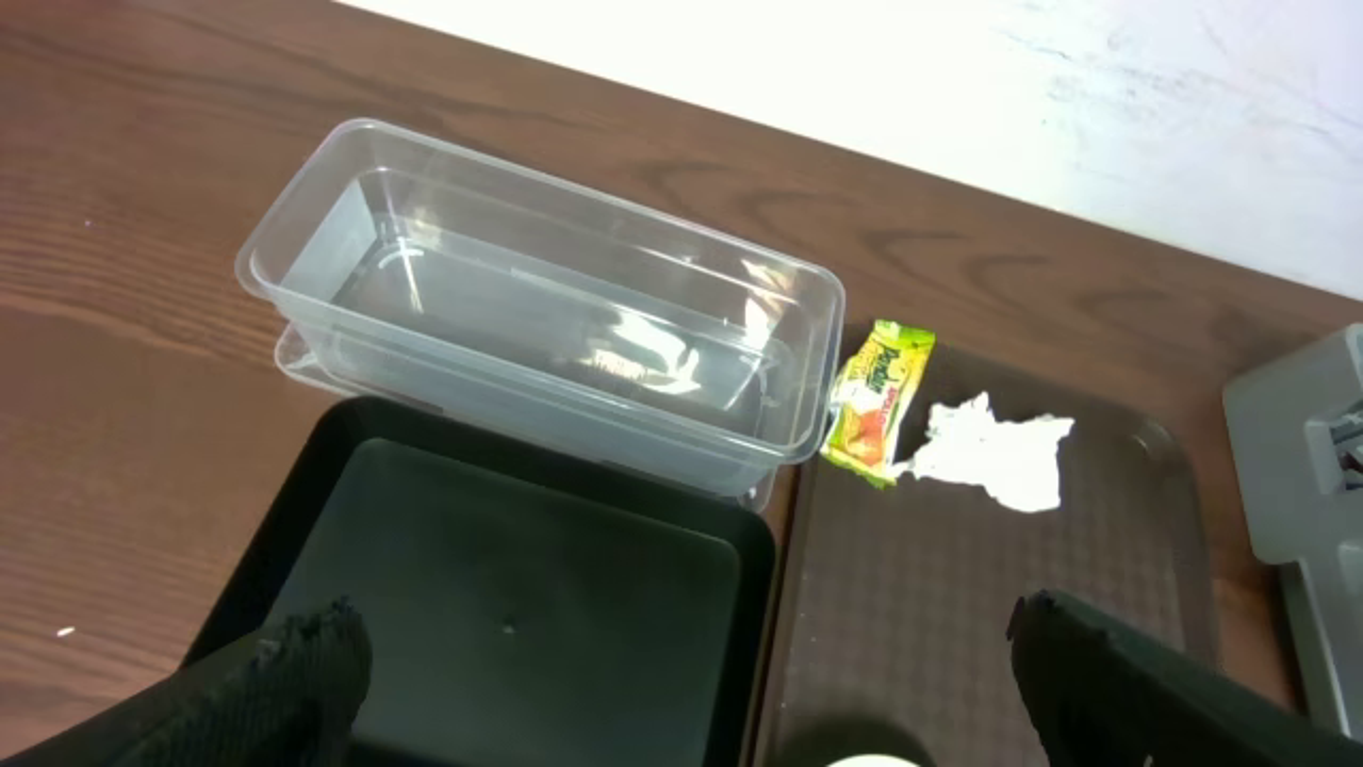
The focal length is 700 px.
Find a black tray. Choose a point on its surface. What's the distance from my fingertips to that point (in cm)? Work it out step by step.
Where the fingertips would meet: at (679, 629), depth ≈ 9.5 cm
Black tray: at (556, 584), depth ≈ 40.1 cm
Forward = object depth - fingertip depth = 40.1 - 9.5 = 30.6 cm
Right of the fingertips ≈ -7.4 cm
Down from the fingertips ≈ 8.3 cm
Total distance = √(forward² + right² + down²) = √(30.6² + (-7.4)² + 8.3²) = 32.6 cm
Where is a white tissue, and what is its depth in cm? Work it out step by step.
Position in the image: (982, 450)
Edge pixels: (926, 429), (1057, 468)
Apparent span = √((1057 - 926)² + (468 - 429)²) = 137 px
Real span ≈ 9.3 cm
Depth = focal length · real span / apparent span = 700 · 9.3 / 137 = 47.5 cm
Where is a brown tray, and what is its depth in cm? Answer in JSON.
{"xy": [916, 563], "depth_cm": 45.3}
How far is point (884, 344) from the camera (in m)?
0.505
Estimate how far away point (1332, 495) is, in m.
0.468
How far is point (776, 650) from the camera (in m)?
0.404
